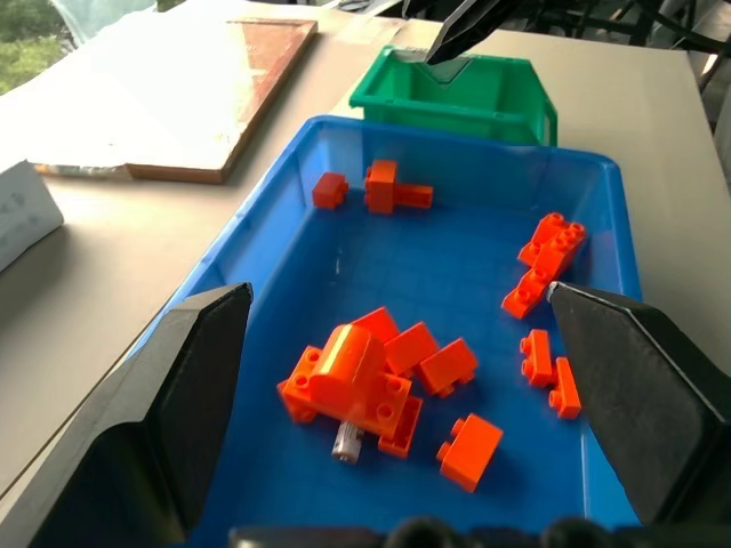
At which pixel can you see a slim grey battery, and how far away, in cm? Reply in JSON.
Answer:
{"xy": [345, 440], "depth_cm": 22.2}

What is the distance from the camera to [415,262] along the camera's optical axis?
32.4cm

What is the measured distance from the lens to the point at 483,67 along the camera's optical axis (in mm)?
418

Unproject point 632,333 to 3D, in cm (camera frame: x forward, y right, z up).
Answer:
(7.2, 4.3, -0.9)

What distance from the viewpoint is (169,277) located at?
31.9 centimetres

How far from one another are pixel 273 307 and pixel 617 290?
0.663 ft

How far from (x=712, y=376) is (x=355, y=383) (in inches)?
6.11

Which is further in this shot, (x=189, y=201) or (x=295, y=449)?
(x=189, y=201)

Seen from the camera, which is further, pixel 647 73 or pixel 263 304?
pixel 647 73

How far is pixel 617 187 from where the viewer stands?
11.55 inches

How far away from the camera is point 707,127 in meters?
0.473

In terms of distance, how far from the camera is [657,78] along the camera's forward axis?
21.95 inches

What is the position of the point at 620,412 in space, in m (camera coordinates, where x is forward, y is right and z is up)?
(0.075, 0.043, -0.023)

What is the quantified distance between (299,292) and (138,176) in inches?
8.28

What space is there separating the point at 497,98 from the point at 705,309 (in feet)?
0.832

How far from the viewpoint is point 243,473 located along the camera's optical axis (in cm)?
22.4

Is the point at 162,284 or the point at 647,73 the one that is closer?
the point at 162,284

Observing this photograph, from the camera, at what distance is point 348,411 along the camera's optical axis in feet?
0.715
